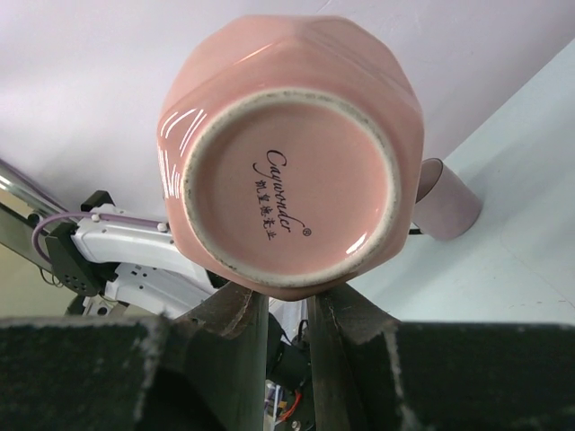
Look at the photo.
Planning a pinch grasp: is the pink mug @ (290, 127) narrower than the 40 mm finger gap? Answer: No
Camera-to-pink mug @ (290, 127) range? Answer: Approx. 84 mm
